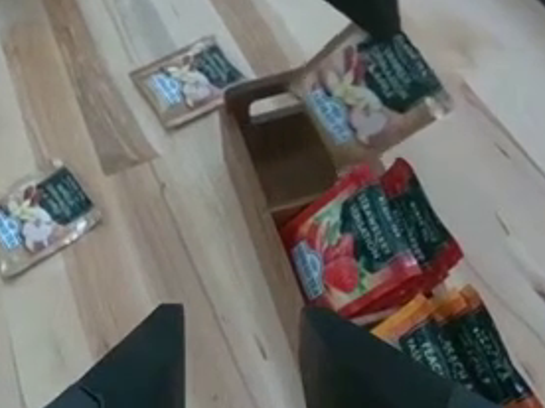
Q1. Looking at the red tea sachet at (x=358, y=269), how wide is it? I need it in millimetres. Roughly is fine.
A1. Somewhere near 62 mm.

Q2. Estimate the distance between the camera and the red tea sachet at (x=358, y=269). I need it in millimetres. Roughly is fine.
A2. Depth: 326 mm.

